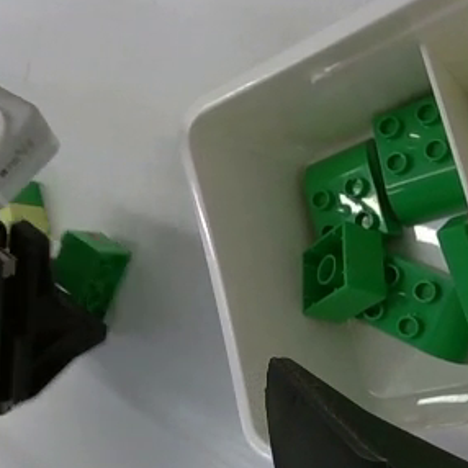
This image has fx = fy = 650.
In the image, is the white tray @ (437, 38) up or down from the square dark green lego @ (342, 269)?
A. down
B. up
B
For the white tray @ (437, 38) to end up at the square dark green lego @ (342, 269), does it shift right or left?
A. left
B. right
A
Does the square dark green lego @ (342, 269) come in narrower than 8 centimeters?
A. Yes
B. No
A
